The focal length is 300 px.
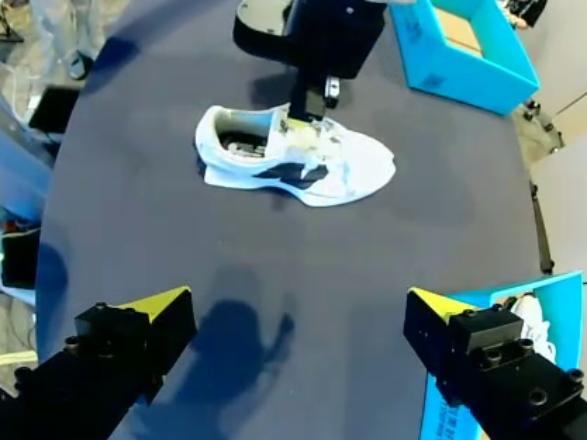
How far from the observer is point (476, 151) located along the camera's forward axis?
52.7cm

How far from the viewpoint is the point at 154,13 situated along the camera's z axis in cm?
47.2

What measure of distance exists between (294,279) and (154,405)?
0.294m

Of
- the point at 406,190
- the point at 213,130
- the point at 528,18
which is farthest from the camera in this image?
the point at 528,18

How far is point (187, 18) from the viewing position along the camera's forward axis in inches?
18.95

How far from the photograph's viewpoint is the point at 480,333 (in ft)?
0.226

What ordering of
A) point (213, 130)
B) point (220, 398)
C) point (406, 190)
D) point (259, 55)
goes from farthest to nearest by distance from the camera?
1. point (406, 190)
2. point (220, 398)
3. point (213, 130)
4. point (259, 55)

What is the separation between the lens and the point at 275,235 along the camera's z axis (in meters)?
0.424

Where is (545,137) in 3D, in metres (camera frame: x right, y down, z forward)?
(2.109, -0.618, 1.737)

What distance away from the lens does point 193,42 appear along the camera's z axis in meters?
0.470

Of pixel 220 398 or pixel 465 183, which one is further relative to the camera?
pixel 465 183

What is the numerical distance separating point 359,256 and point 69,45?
5.350ft

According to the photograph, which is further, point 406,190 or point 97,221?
point 406,190

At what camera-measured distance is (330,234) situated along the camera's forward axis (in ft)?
1.439

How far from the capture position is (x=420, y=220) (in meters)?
0.469

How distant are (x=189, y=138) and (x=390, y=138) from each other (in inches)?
13.51

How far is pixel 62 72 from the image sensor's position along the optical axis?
1156 millimetres

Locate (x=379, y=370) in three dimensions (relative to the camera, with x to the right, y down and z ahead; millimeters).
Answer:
(130, 238, 406)

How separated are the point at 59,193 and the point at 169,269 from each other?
234mm

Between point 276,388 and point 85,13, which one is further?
point 85,13

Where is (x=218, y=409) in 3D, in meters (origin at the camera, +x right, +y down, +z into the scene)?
(-0.107, 0.279, 0.357)

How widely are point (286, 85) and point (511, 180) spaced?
531 millimetres

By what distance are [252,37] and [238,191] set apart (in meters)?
0.256
